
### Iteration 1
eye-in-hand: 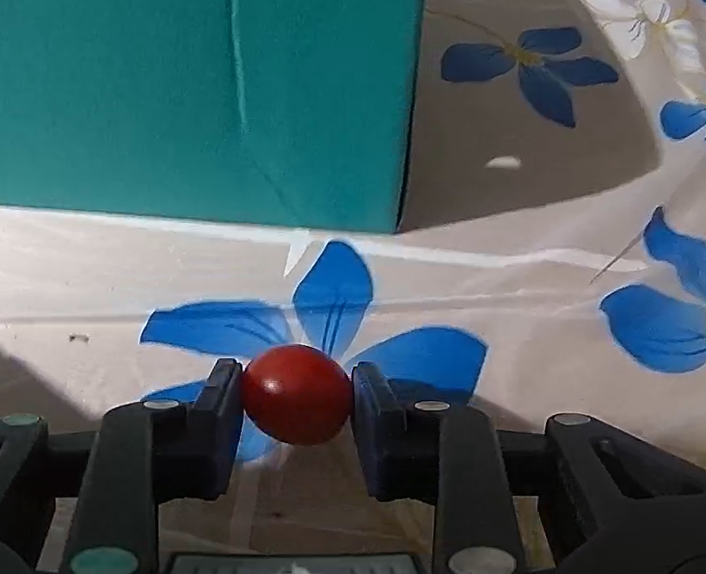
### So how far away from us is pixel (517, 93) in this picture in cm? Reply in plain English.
Its depth is about 29.7 cm.

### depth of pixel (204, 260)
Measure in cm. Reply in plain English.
It's 21.9 cm away.

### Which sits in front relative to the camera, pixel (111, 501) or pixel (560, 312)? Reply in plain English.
Looks like pixel (111, 501).


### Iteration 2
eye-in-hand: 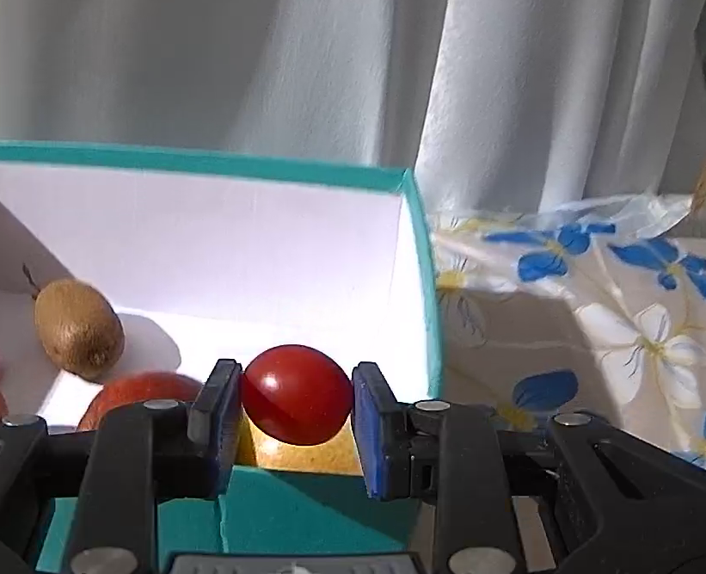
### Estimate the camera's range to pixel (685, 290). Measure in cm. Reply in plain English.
Approximately 45.0 cm.

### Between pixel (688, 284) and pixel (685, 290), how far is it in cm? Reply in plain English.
Close to 1.4 cm.

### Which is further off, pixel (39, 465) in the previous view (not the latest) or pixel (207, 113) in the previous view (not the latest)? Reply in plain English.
Pixel (207, 113) in the previous view (not the latest) is the farther one.

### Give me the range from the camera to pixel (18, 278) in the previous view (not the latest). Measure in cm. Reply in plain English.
Maybe 20.8 cm.


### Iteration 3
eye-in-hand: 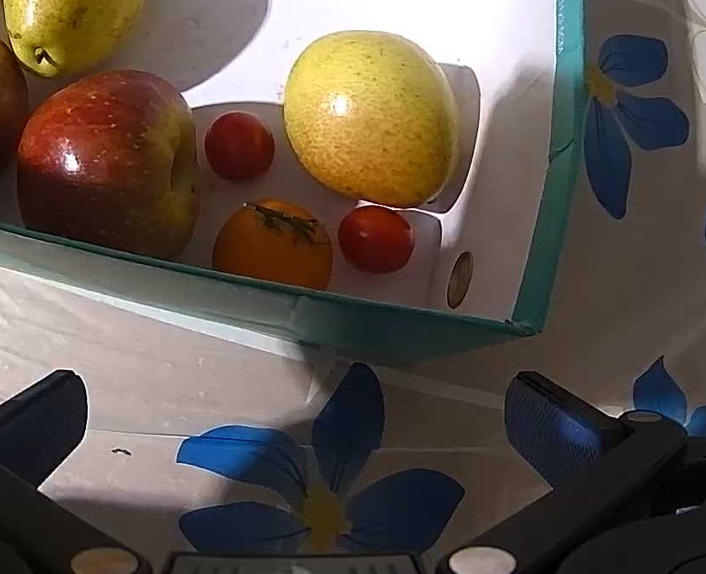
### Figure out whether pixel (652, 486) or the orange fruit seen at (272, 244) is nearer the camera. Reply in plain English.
Going with pixel (652, 486).

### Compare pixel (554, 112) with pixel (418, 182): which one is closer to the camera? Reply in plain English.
pixel (554, 112)

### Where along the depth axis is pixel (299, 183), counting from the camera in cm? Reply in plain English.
Estimated at 24.1 cm.

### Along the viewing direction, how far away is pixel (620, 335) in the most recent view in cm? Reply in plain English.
Somewhere near 26.1 cm.

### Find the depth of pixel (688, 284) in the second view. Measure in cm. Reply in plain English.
46.0 cm, roughly.

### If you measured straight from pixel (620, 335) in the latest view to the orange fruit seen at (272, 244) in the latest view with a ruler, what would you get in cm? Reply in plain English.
Looks like 15.6 cm.

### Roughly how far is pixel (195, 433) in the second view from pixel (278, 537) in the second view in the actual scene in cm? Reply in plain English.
approx 8.7 cm

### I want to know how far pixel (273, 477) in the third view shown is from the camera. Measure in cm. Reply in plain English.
23.1 cm from the camera.

